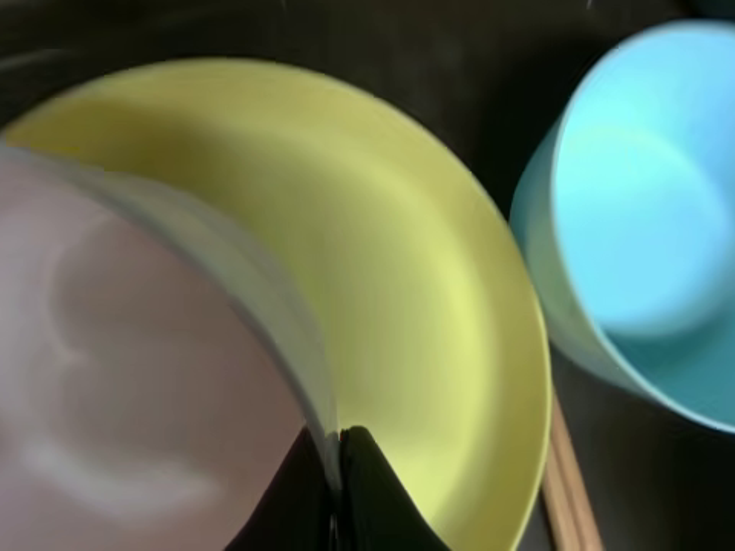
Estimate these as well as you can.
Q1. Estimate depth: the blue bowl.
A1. 19.9 centimetres

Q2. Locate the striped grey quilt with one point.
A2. I don't see a striped grey quilt.

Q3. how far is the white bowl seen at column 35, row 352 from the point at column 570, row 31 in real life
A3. 22.6 centimetres

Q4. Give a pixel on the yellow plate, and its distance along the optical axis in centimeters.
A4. column 417, row 291, 16.7 centimetres

